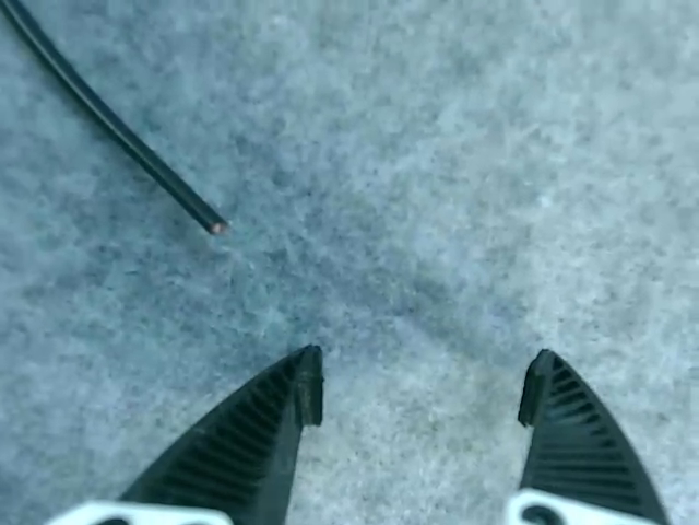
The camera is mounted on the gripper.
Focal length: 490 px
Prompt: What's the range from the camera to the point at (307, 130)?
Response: About 11.8 cm from the camera.

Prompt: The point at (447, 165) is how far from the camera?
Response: That's 12.2 cm.

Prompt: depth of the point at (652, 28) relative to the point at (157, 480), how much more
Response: The point at (652, 28) is farther by 5.0 cm.

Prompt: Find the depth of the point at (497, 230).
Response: That's 12.5 cm.

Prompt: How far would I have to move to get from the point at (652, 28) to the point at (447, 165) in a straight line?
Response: Around 6.4 cm.

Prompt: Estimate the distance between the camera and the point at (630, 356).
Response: About 13.3 cm.

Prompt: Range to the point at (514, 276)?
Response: Around 12.7 cm.

